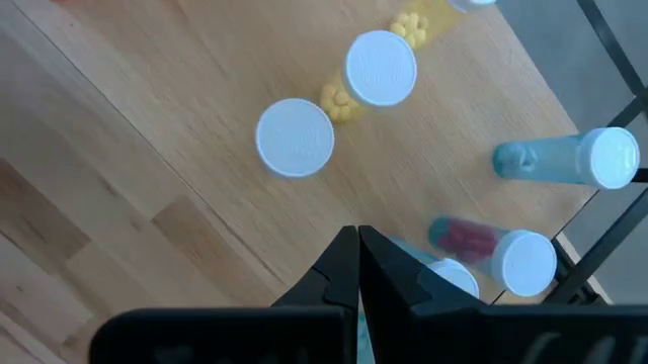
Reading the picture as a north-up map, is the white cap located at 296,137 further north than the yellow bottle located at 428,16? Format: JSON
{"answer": "no"}

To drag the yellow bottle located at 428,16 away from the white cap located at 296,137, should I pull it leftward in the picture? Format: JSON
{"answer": "no"}

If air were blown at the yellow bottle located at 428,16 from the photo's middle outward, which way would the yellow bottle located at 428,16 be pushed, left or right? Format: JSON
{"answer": "right"}

